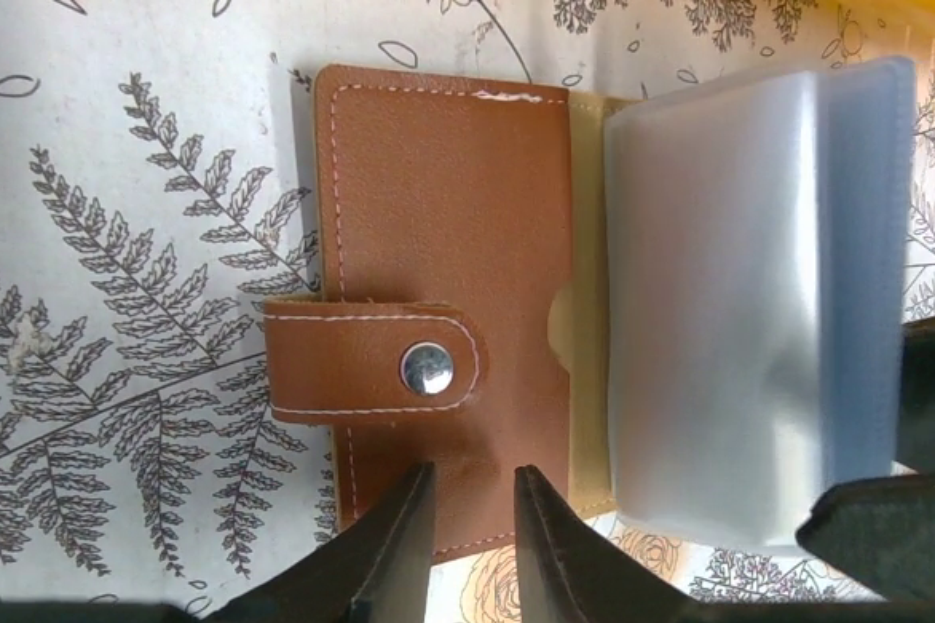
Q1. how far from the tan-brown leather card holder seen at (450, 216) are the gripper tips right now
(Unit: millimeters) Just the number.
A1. 55

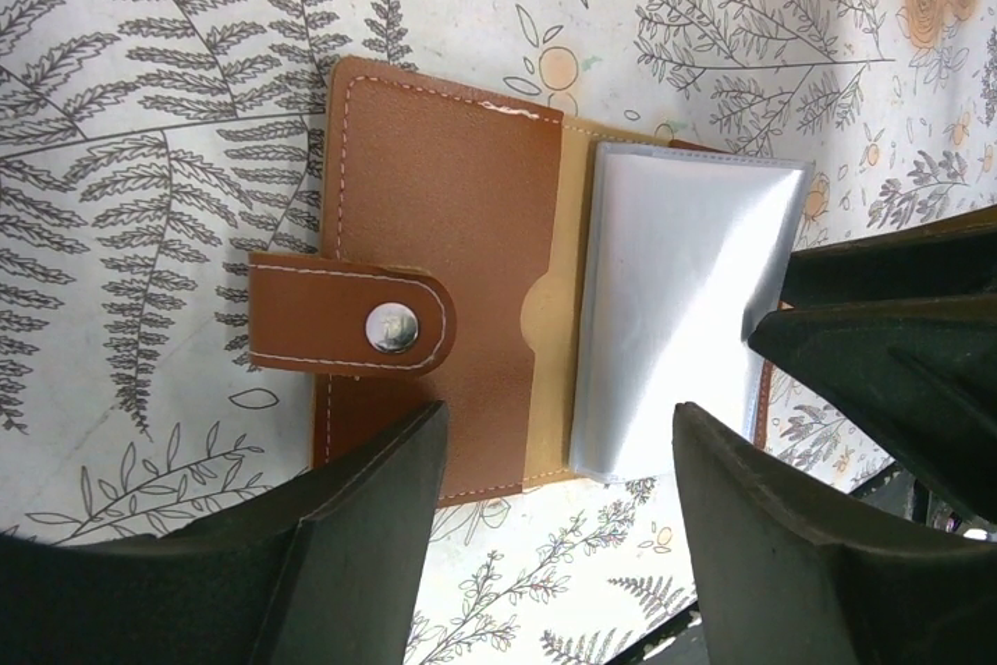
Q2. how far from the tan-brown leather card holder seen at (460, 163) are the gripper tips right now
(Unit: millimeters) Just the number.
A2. 64

